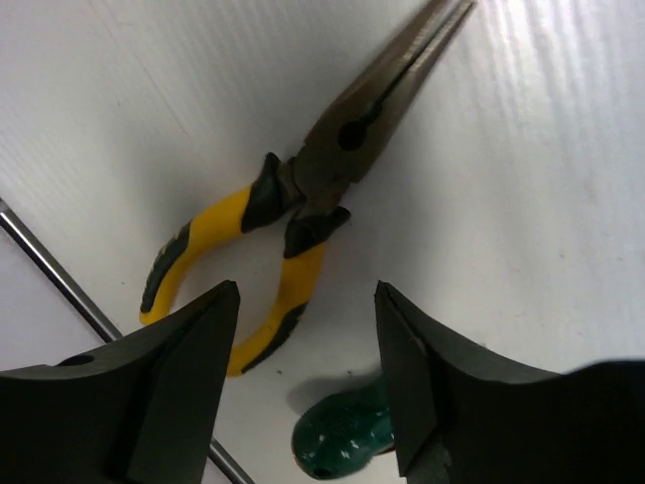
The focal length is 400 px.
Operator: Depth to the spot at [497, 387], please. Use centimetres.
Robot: 4.8
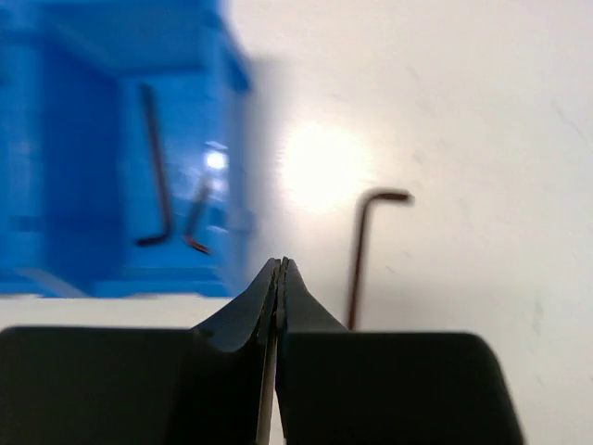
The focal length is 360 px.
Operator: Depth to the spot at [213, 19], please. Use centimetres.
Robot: 24.6
